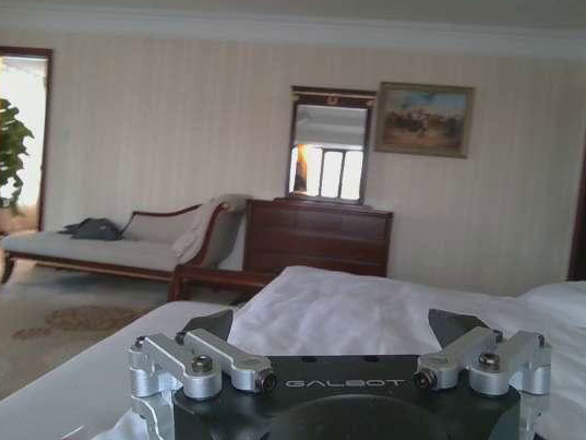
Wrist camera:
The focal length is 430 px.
Question: What is the distance between the camera and the spot at <250, 164>?
Answer: Approximately 3.79 meters

Question: Which of the spot at <61, 78> and the spot at <548, 174> is at the greater distance from the camera?
Answer: The spot at <61, 78>

Question: Give me the range from the camera to the spot at <232, 296>.
Answer: Approximately 3.48 meters

Question: What's the z-distance of the spot at <481, 238> from the camera?
Answer: Approximately 3.55 meters

Question: Estimate the distance from the camera to the spot at <91, 102>.
Answer: Approximately 3.94 meters

Question: In this picture, how far from the camera is the spot at <162, 10>?
Answer: Approximately 3.76 meters

Question: Please determine how far apart the spot at <548, 174> and the spot at <232, 296> are.
Answer: Approximately 2.76 meters

